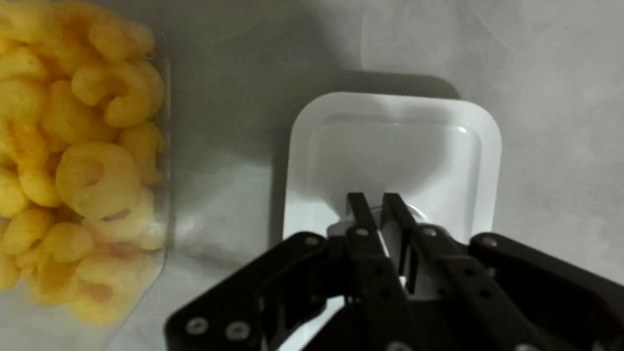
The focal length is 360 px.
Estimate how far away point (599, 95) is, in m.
0.21
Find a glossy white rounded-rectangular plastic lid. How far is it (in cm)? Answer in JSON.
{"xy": [390, 151], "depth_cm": 20.8}
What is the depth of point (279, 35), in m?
0.20
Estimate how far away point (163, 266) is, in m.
0.22
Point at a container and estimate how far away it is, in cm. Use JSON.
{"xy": [53, 320], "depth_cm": 22.5}
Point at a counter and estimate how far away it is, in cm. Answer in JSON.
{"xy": [224, 146], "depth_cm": 20.7}
